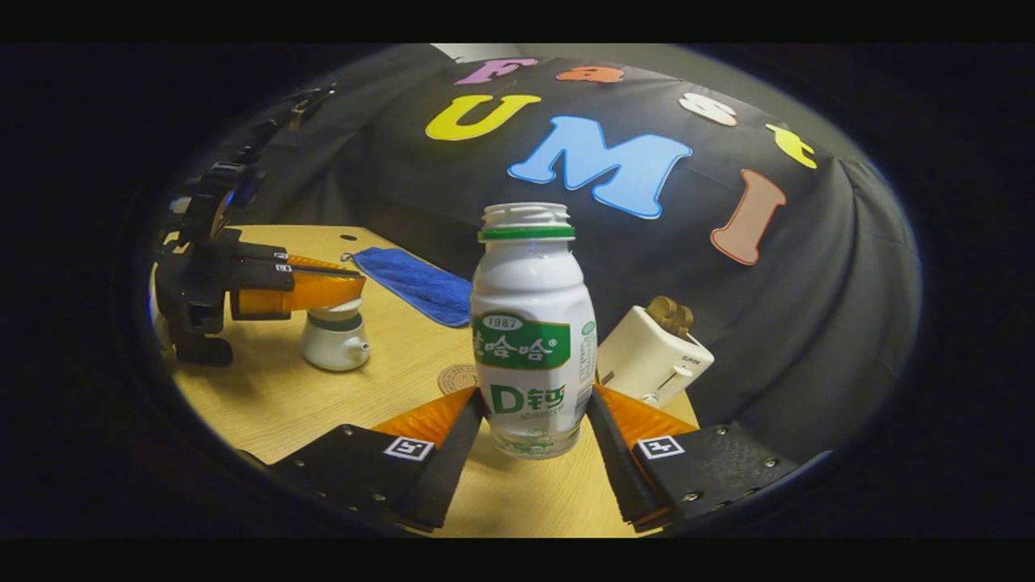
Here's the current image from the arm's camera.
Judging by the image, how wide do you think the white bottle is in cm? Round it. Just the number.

6

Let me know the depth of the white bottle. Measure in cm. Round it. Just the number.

10

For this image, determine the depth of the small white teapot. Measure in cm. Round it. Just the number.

18

